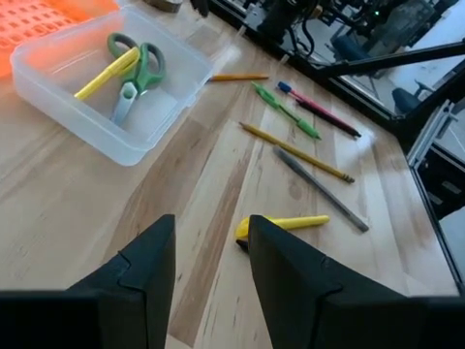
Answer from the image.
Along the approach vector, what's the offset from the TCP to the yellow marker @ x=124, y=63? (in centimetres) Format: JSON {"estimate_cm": 25.8}
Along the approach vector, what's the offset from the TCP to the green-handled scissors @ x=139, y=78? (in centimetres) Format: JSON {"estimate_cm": 26.7}
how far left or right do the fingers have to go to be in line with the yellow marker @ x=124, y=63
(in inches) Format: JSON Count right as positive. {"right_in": -3.1}
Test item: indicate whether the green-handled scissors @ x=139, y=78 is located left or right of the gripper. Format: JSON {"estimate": "left"}
